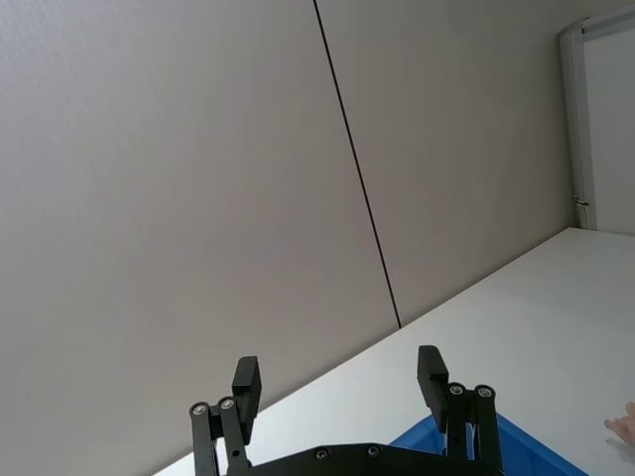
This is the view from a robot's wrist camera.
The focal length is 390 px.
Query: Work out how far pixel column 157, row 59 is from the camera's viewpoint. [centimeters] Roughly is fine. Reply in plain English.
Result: The estimated depth of pixel column 157, row 59 from the camera is 41 cm.
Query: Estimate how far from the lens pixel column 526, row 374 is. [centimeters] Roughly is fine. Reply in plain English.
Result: Measured from the camera, pixel column 526, row 374 is 44 cm away.
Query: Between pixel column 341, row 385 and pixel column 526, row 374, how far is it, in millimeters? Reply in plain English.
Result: As the crow flies, pixel column 526, row 374 to pixel column 341, row 385 is 221 mm.
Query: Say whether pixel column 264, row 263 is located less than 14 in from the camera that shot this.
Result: No
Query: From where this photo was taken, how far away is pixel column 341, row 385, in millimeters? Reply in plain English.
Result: In camera coordinates, pixel column 341, row 385 has a depth of 511 mm.
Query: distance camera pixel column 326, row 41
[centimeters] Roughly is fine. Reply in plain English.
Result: In camera coordinates, pixel column 326, row 41 has a depth of 49 cm.
